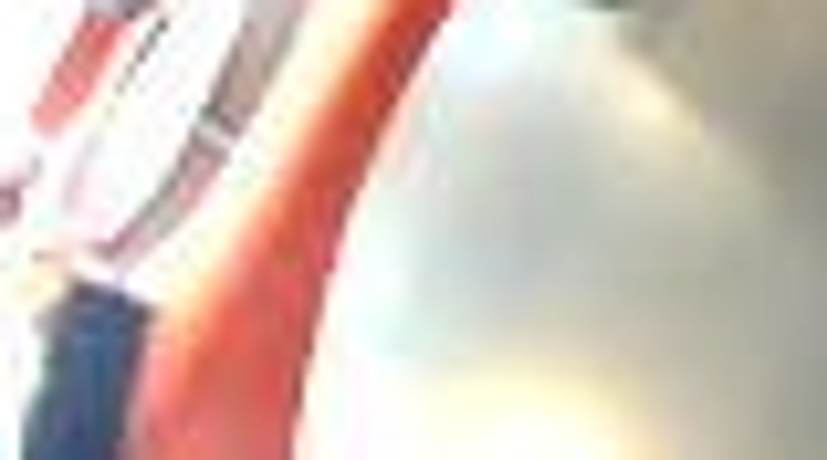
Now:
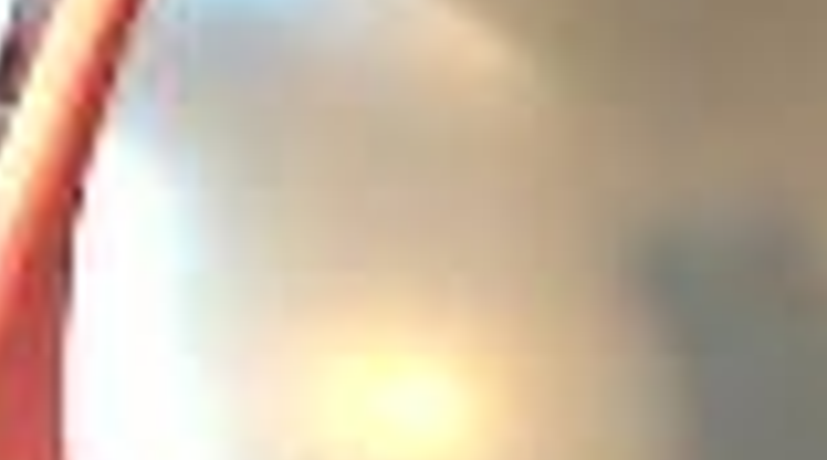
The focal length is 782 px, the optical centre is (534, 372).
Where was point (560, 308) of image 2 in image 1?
[790, 455]
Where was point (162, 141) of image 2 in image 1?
[418, 227]
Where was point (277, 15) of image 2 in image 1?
[545, 131]
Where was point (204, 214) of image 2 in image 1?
[457, 308]
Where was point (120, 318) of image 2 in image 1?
[357, 377]
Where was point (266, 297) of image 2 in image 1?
[510, 390]
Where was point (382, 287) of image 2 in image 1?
[625, 404]
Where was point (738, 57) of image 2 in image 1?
out of view
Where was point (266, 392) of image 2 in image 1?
out of view
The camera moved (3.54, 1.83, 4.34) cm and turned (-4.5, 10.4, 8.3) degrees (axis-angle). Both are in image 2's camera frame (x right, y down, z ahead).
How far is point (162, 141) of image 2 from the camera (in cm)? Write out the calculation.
Match in image 1: (418, 227)
Lens distortion: too large to triangulate
Depth by eye ≈ 41.0 cm
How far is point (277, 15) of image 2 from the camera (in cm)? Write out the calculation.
Match in image 1: (545, 131)
Lens distortion: too large to triangulate
Depth by eye ≈ 36.8 cm
